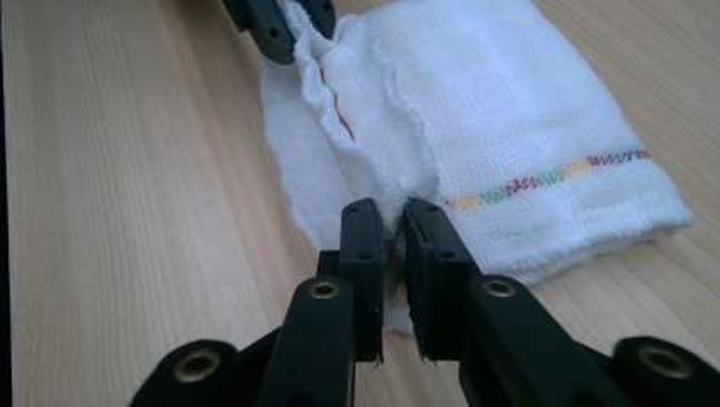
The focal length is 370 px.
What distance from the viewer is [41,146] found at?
165 mm

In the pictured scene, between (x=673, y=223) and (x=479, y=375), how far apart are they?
4.02 inches

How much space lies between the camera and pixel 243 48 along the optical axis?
19.5 cm

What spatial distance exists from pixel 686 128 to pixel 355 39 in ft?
0.529

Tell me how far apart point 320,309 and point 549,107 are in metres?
0.121

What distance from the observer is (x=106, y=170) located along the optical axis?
0.521 ft

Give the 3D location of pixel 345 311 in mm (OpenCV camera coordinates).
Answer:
(-2, 18, 62)

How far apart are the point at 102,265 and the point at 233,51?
121 millimetres

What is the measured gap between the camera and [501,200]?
0.126 meters

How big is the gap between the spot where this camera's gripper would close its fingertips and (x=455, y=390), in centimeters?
6.0

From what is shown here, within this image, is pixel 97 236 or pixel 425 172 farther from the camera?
pixel 97 236

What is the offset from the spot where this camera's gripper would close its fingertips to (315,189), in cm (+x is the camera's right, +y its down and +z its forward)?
(-2.3, -1.1, 0.8)

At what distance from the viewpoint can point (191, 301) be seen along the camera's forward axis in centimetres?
13.3

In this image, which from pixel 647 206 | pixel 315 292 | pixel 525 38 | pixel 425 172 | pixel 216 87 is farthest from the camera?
pixel 216 87

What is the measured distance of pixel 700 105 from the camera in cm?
17.9

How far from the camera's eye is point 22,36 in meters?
0.198

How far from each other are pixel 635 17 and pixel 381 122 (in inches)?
7.70

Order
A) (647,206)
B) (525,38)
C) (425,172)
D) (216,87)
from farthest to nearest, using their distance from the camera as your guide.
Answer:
(216,87), (525,38), (647,206), (425,172)

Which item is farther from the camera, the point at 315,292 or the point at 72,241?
the point at 72,241

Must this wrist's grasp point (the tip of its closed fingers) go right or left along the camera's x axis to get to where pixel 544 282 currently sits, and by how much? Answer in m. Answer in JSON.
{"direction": "right", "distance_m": 0.060}

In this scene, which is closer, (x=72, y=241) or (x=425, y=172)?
(x=425, y=172)

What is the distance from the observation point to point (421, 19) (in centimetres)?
15.6

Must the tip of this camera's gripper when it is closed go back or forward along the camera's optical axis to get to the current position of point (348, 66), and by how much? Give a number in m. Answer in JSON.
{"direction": "forward", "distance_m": 0.020}

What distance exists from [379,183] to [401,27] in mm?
88

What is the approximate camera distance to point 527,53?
0.492ft

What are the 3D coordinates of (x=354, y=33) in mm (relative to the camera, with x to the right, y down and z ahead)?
(-2, -65, 139)

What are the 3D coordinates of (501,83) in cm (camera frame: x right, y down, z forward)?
(5.5, -4.6, 14.2)
